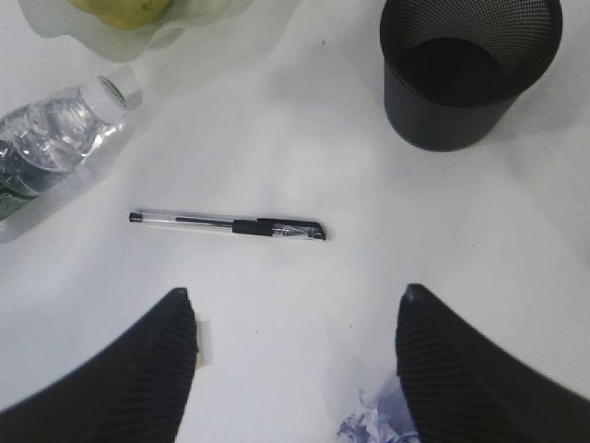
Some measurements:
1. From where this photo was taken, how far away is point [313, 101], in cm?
around 33.8 cm
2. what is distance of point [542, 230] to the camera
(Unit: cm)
around 29.6 cm
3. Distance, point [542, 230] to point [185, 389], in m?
around 0.265 m
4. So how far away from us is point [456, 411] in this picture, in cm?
around 8.0 cm
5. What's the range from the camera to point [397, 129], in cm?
around 31.5 cm
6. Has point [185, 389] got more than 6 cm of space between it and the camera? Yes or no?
yes
